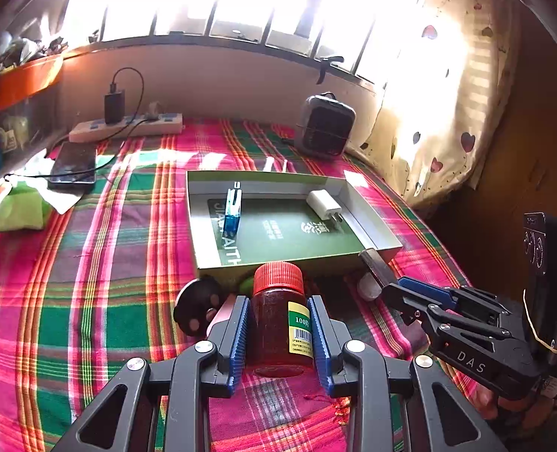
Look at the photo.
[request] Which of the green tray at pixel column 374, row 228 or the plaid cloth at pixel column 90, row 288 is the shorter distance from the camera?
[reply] That's the plaid cloth.
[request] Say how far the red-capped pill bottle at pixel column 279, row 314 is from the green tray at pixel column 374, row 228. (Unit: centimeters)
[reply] Looks like 25.1 centimetres.
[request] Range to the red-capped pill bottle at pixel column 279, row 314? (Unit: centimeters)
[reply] Roughly 9.6 centimetres from the viewpoint.
